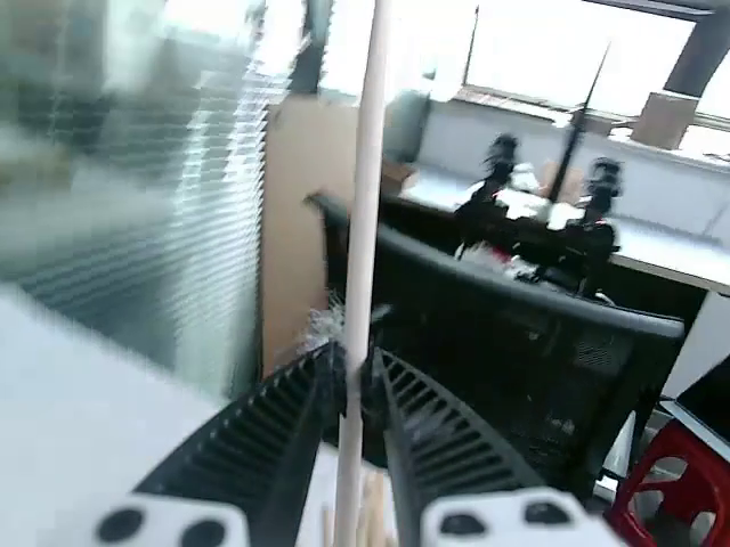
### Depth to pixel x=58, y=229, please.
830 mm

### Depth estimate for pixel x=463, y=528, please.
73 mm

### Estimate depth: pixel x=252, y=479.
88 mm

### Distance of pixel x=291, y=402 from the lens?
106 mm

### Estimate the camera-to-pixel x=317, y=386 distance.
113 mm

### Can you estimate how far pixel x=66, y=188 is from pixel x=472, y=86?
1556 mm

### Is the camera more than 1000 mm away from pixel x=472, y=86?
yes

